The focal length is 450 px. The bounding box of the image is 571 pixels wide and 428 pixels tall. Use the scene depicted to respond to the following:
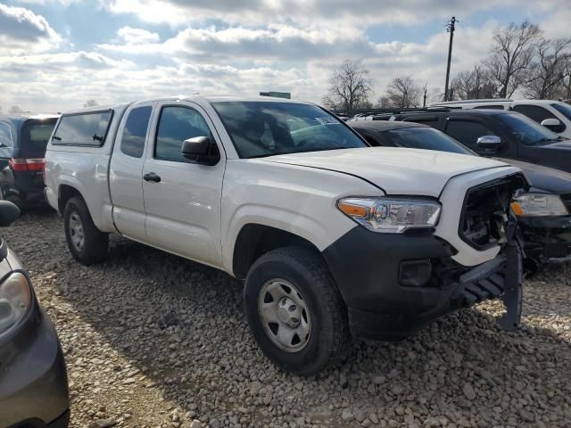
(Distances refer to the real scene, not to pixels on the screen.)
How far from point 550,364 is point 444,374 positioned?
2.49 ft

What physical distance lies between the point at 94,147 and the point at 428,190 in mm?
3746

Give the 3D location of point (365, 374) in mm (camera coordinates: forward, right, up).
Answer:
(2936, 526, -1060)

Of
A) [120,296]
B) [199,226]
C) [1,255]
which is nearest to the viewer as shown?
[1,255]

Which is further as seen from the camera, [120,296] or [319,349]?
[120,296]

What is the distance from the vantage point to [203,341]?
3504 millimetres

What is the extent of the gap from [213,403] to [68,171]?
141 inches

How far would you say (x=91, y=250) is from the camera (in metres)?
5.07

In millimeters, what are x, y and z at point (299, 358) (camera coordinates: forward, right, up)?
(2809, 87, -913)

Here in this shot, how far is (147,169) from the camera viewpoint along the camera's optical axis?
3.97 m

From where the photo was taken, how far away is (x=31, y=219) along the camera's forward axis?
7.95 metres

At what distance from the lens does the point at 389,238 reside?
237 centimetres

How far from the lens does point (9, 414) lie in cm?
179

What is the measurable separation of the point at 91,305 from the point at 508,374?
3552mm

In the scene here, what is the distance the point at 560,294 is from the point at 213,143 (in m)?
3.39

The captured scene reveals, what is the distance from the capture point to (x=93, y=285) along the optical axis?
470cm

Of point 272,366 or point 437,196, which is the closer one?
point 437,196

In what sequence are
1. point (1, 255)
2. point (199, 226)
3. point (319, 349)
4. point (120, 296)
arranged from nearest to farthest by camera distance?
point (1, 255)
point (319, 349)
point (199, 226)
point (120, 296)

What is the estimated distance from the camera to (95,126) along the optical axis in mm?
4988

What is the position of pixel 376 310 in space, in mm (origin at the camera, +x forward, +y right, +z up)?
(2426, 493, -527)

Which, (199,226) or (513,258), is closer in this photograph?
(513,258)

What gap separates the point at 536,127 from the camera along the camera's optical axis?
6.73 meters

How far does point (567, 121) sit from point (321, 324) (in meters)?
8.09
